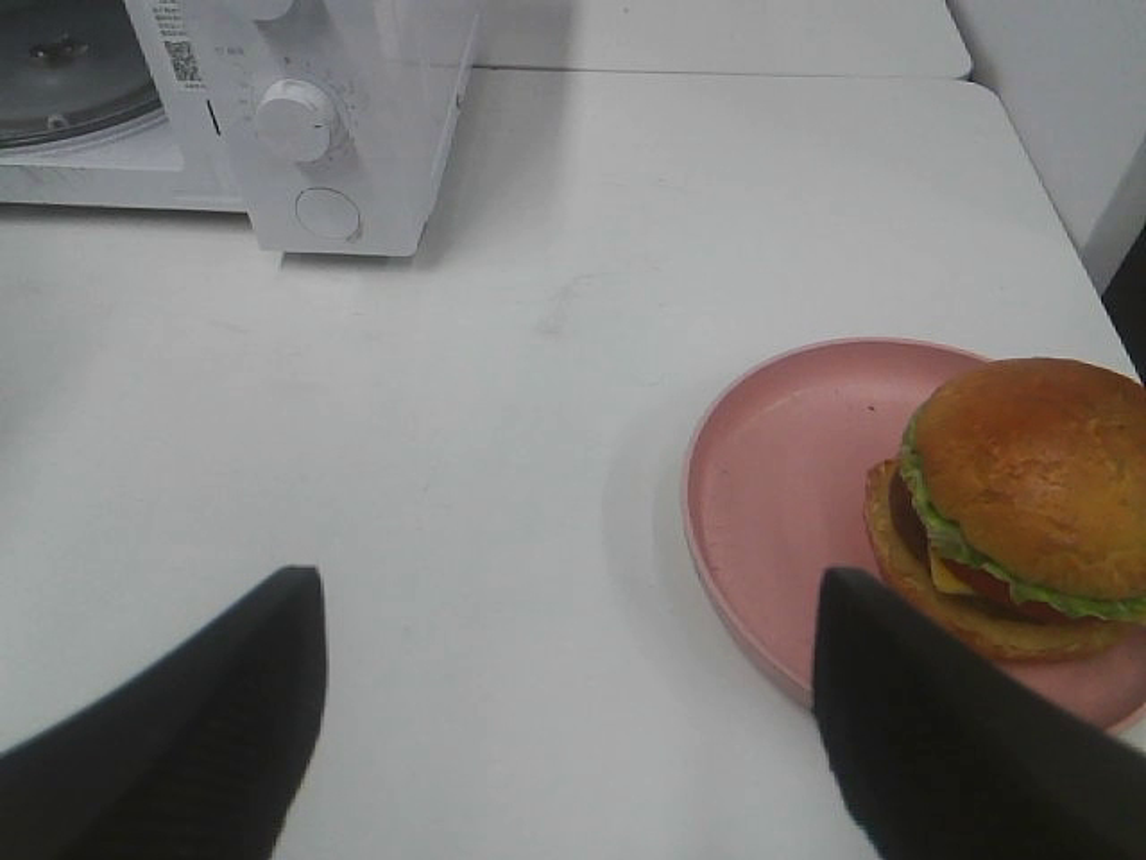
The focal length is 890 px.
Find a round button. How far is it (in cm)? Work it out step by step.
Location: (328, 214)
Edges: (296, 214), (359, 214)
Span in the image = 359 - 296 = 63 px
Actual span ≈ 3.6 cm
Depth = focal length · actual span / span in the image = 890 · 3.6 / 63 = 50.9 cm
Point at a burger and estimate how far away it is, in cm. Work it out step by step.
Location: (1005, 515)
Edges: (1005, 361), (1005, 658)
Span in the image = 658 - 361 = 297 px
Actual span ≈ 11.5 cm
Depth = focal length · actual span / span in the image = 890 · 11.5 / 297 = 34.5 cm
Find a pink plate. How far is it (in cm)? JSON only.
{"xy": [785, 448], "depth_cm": 43.5}
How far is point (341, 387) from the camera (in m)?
0.47
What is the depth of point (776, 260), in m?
0.55
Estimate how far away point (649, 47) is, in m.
0.72
